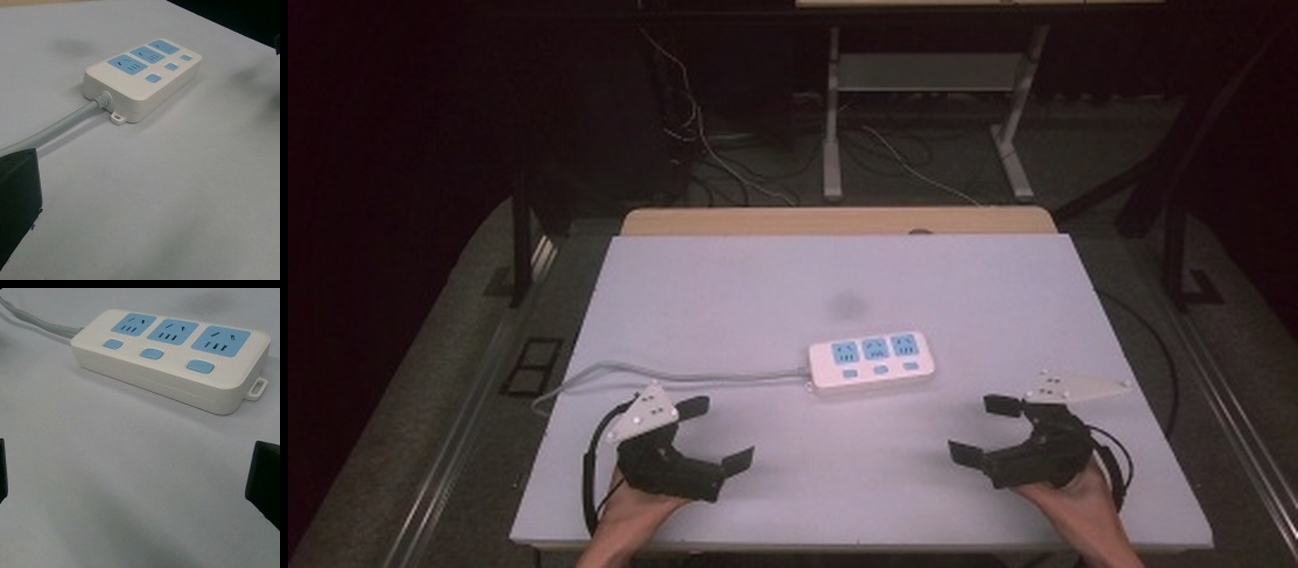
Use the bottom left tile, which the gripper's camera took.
Quick one: depth of the surface at (53,485)?
A) 386 mm B) 1756 mm C) 181 mm D) 823 mm

C

What's the distance to the surface at (124,499) from the camera position?
A) 79 mm B) 168 mm

B

I need to know which of the surface at (270,452) and the power strip @ (173,353) is farther from the camera.
A) the surface at (270,452) B) the power strip @ (173,353)

B

The surface at (144,411): how much farther than the surface at (48,524)?
A) 31 mm B) 51 mm C) 19 mm

B

Calculate the distance from the surface at (53,485) to the power strip @ (173,353).
A) 783 mm B) 248 mm C) 441 mm D) 140 mm

D

What is the true 3D distance from the surface at (200,448) to the surface at (124,499)?
A) 15 mm B) 64 mm C) 131 mm D) 31 mm

B

